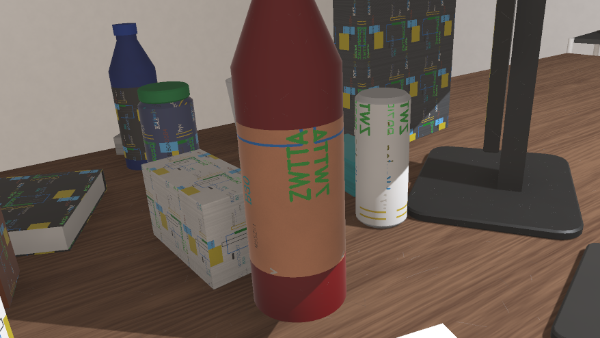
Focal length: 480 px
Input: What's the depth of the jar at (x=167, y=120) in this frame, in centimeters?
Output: 56.6 cm
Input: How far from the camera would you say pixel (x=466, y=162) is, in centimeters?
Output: 61.9 cm
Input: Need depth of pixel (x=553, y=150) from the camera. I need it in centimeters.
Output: 67.3 cm
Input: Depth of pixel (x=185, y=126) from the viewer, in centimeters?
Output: 58.0 cm
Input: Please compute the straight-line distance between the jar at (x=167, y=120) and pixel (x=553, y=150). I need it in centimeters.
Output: 52.0 cm
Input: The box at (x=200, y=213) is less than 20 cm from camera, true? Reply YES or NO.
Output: NO
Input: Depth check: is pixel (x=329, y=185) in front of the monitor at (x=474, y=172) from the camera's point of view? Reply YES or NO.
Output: YES
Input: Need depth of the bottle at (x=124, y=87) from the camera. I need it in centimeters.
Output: 63.7 cm
